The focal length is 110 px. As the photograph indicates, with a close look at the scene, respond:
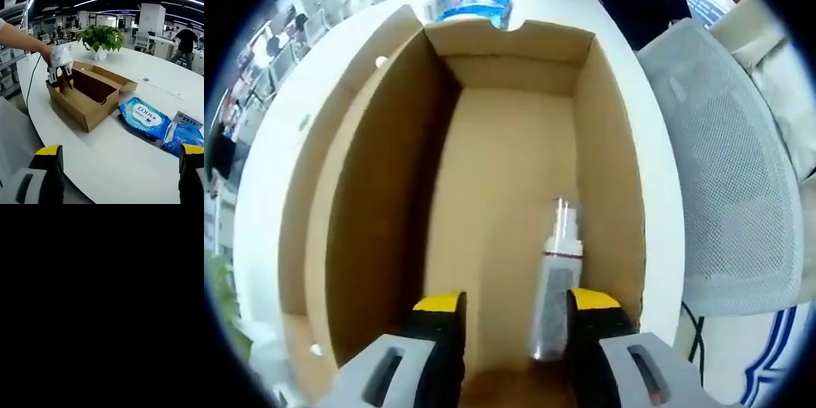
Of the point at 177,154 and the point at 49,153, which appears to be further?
the point at 177,154

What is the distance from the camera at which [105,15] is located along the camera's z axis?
5078mm

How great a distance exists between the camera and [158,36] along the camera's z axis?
13.627 feet

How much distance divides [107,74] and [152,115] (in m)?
0.334

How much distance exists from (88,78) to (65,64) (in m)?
0.134

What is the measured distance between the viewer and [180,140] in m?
0.240

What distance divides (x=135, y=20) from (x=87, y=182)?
658.2 centimetres

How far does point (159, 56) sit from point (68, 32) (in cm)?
486.7

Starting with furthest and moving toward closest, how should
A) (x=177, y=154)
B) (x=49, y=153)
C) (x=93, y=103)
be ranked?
(x=93, y=103) > (x=177, y=154) > (x=49, y=153)

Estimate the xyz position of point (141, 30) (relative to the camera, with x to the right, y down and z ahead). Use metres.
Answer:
(1.851, -3.664, 4.442)

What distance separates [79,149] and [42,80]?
0.541 metres

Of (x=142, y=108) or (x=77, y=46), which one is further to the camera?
(x=77, y=46)

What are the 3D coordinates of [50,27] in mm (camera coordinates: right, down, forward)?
(-3207, -4132, 4734)

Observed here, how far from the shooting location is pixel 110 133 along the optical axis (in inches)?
13.30

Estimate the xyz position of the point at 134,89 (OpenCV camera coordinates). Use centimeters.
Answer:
(14.8, -5.6, 48.3)

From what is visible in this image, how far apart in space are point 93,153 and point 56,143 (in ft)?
0.416

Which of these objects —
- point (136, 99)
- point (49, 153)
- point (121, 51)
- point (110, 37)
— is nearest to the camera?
point (49, 153)

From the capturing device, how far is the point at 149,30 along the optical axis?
4.149 metres

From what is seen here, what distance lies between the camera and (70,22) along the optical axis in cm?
513.4

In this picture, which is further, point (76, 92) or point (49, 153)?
point (76, 92)

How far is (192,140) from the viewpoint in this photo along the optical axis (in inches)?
8.63

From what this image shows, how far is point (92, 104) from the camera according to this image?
44.6cm

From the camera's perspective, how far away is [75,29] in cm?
510.0
